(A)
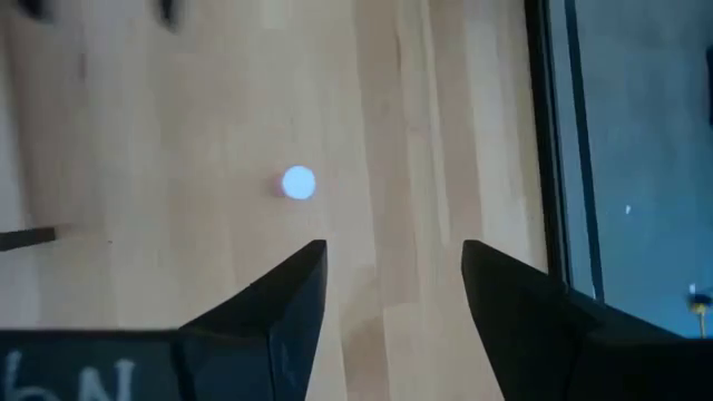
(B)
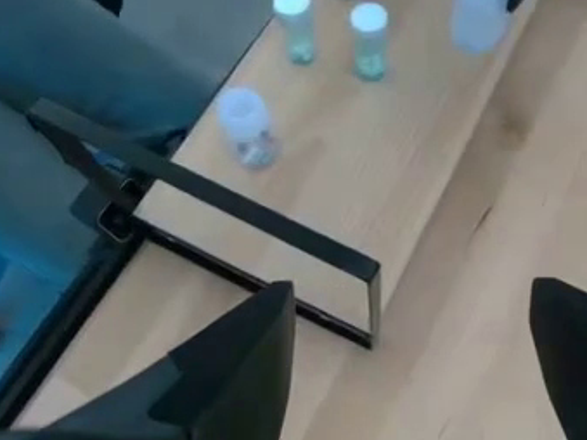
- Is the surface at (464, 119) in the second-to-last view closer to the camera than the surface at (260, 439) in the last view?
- No.
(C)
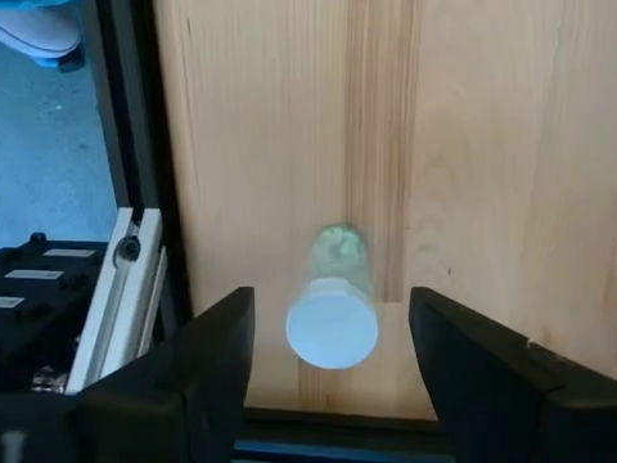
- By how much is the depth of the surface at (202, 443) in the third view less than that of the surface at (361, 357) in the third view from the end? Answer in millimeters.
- 303 mm.
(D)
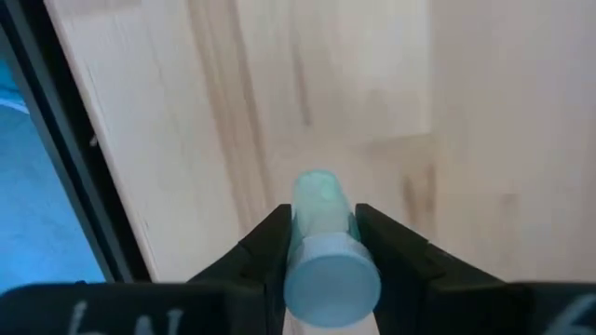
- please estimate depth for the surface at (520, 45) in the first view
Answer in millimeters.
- 458 mm.
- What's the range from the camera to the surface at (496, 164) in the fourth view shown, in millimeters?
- 166 mm.
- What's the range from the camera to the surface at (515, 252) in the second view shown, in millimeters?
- 415 mm.
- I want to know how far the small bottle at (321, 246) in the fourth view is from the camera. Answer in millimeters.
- 75 mm.
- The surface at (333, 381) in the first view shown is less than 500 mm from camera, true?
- Yes.
